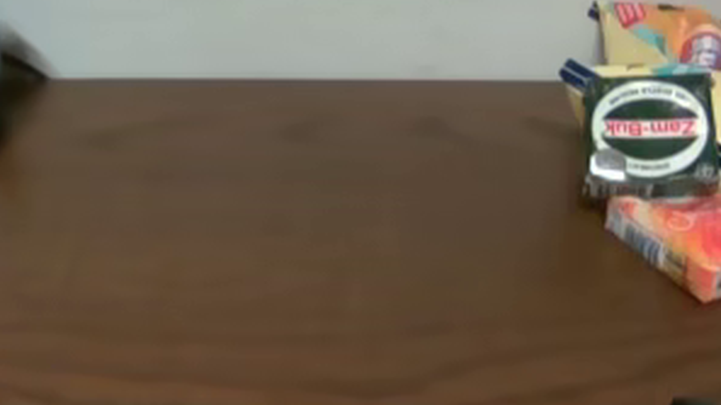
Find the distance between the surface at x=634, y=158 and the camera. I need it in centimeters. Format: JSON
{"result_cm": 44.0}
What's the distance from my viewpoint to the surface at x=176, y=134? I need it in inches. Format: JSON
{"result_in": 20.9}
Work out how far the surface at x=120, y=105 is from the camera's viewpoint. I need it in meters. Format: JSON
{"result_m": 0.564}
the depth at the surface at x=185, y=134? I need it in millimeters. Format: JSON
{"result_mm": 531}
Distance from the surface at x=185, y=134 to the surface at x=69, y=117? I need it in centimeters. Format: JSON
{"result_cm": 9.1}
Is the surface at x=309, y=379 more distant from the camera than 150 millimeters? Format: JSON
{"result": true}
